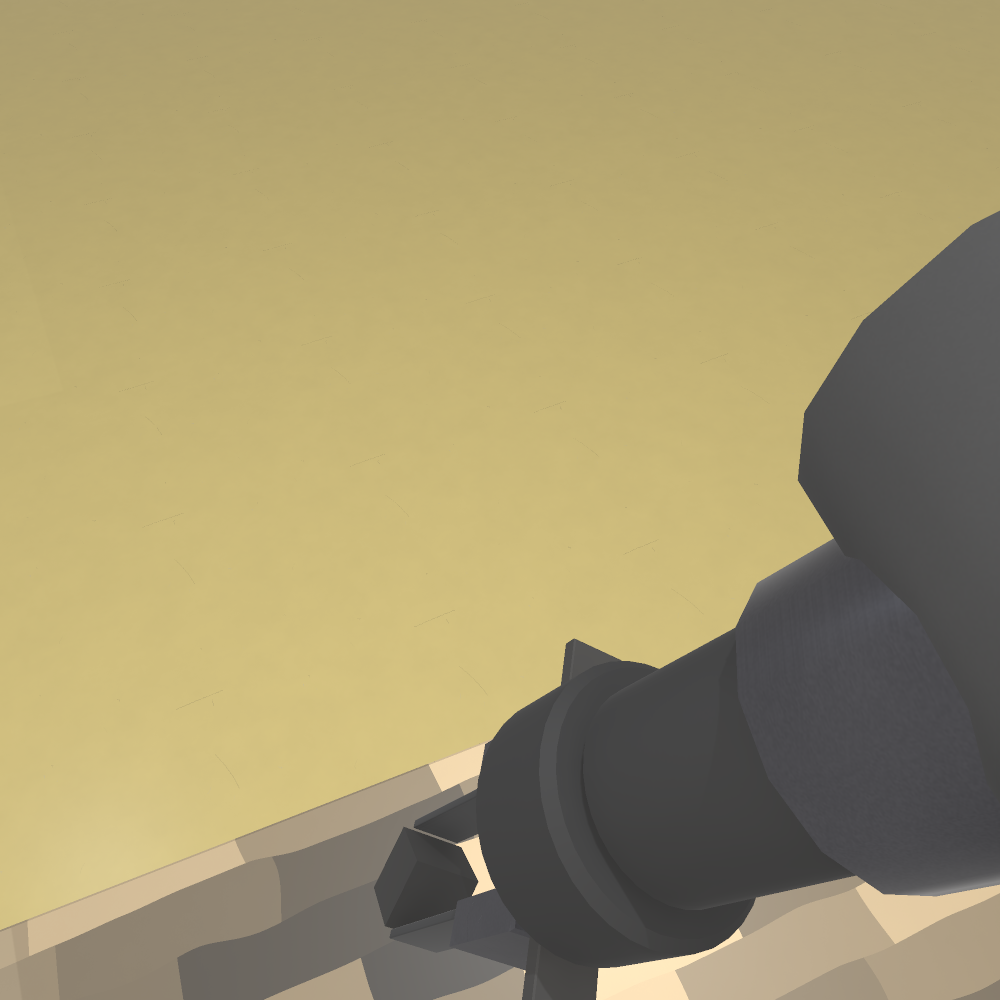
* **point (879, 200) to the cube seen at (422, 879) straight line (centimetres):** 242.1
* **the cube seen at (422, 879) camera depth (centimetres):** 31.6
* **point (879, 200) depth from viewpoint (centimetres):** 229.2
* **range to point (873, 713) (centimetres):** 14.4
